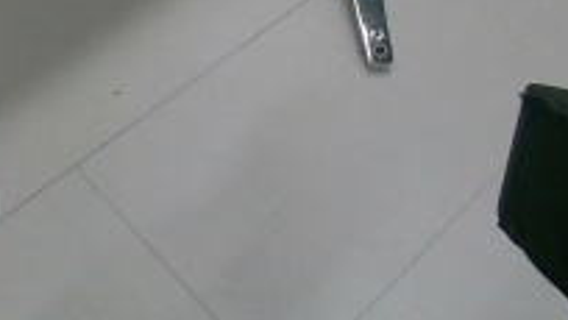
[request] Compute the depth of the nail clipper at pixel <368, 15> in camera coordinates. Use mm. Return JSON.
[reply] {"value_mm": 224}
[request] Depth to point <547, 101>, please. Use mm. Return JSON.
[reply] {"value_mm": 91}
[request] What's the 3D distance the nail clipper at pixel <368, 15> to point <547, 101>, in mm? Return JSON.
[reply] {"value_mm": 140}
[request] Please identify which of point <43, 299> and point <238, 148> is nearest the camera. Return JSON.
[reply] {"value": "point <43, 299>"}
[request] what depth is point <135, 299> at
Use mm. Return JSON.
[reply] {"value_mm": 167}
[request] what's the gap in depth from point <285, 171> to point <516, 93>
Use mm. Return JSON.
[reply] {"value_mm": 30}
